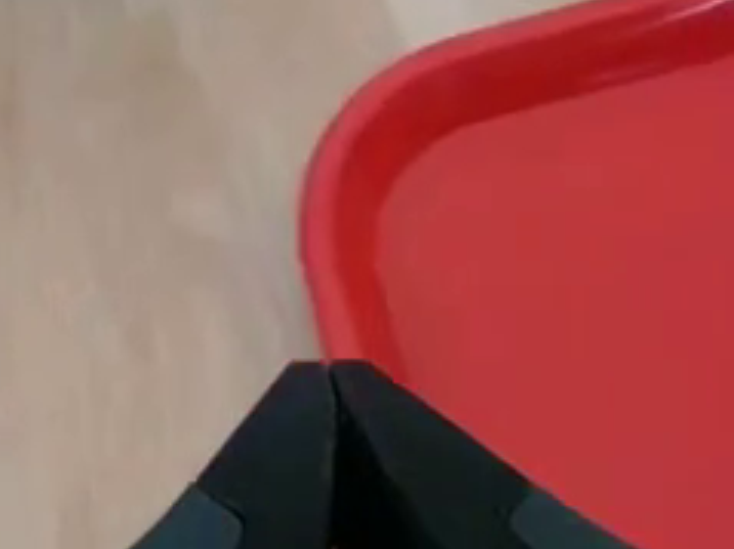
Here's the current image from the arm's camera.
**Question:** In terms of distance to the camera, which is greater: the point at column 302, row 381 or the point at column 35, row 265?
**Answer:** The point at column 35, row 265

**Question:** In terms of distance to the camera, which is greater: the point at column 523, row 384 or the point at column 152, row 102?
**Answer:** The point at column 152, row 102

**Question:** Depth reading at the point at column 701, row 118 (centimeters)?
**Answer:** 31.9 centimetres

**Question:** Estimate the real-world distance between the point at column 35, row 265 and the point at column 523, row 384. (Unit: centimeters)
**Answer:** 15.8 centimetres

